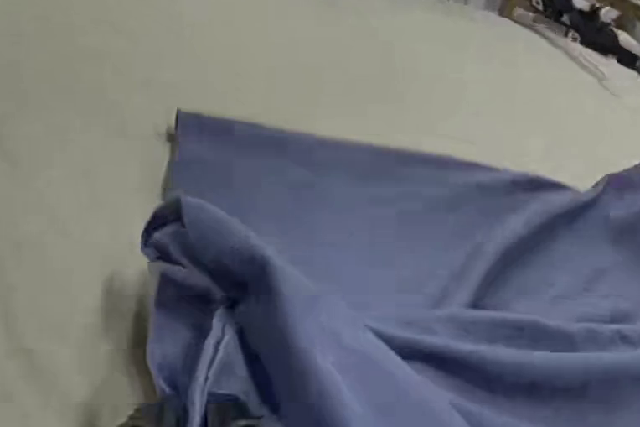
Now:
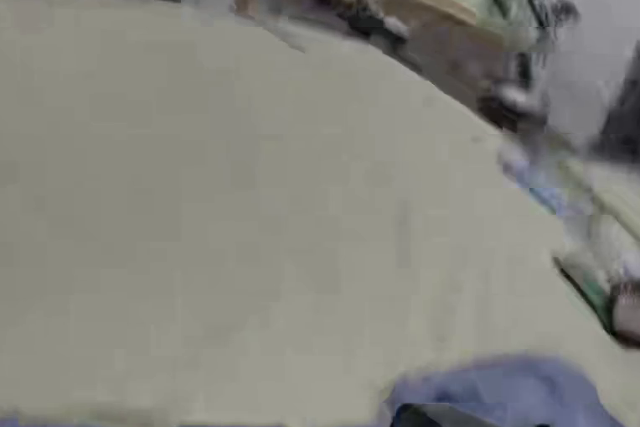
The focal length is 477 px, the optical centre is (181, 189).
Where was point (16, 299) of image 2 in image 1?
hidden
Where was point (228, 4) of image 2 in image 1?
[497, 7]
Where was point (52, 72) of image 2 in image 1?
[386, 77]
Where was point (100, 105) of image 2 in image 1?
[449, 126]
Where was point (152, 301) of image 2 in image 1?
hidden
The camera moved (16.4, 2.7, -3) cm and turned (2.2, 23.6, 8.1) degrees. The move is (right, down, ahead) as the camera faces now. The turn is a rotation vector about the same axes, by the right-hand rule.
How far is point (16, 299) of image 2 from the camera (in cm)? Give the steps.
Match in image 1: hidden, so can't triangulate
Estimated depth ~ 28.5 cm
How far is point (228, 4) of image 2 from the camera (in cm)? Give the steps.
Match in image 1: (497, 7)
Lens distortion: too large to triangulate
Estimated depth ~ 156.9 cm
